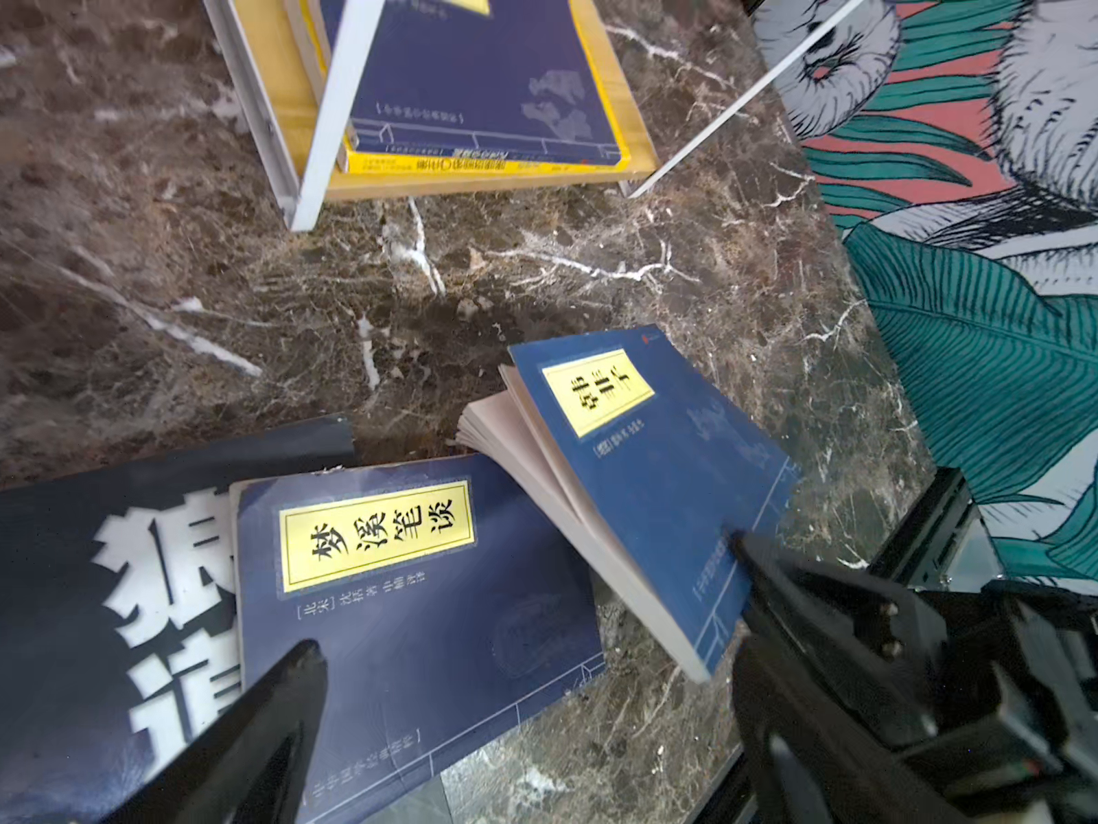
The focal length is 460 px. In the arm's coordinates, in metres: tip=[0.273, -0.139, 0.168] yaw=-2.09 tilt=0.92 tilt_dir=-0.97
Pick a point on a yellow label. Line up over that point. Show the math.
Yellow label: pixel (344, 539)
Spot straight below the gripper: (368, 615)
Offset right in the image ≈ -0.013 m
Offset up in the image ≈ 0.029 m
Image right, in the arm's axes = (cos(yaw), sin(yaw)) = (cos(-2.09), sin(-2.09)) = (-0.496, -0.868)
Image up, in the arm's axes = (-sin(yaw), cos(yaw)) = (0.868, -0.496)
Move = offset right × image right + offset up × image up = -0.013 × (-0.496, -0.868) + 0.029 × (0.868, -0.496) = (0.032, -0.003) m
Target = tip + move = (0.273, -0.139) + (0.032, -0.003) = (0.305, -0.142) m
Distance to move = √(0.032² + (-0.003)²) = 0.032 m
Lined up already (within 0.02 m)? 0.032 ≥ 0.02, so no
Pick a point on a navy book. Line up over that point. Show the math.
Navy book: pixel (413, 564)
Spot straight below the gripper: (368, 615)
Offset right in the image ≈ 0.020 m
Offset up in the image ≈ 0.019 m
Image right, in the arm's axes = (cos(yaw), sin(yaw)) = (cos(-2.09), sin(-2.09)) = (-0.496, -0.868)
Image up, in the arm's axes = (-sin(yaw), cos(yaw)) = (0.868, -0.496)
Move = offset right × image right + offset up × image up = 0.020 × (-0.496, -0.868) + 0.019 × (0.868, -0.496) = (0.007, -0.027) m
Target = tip + move = (0.273, -0.139) + (0.007, -0.027) = (0.280, -0.166) m
Distance to move = √(0.007² + (-0.027)²) = 0.028 m
Lined up already (within 0.02 m)? 0.028 ≥ 0.02, so no
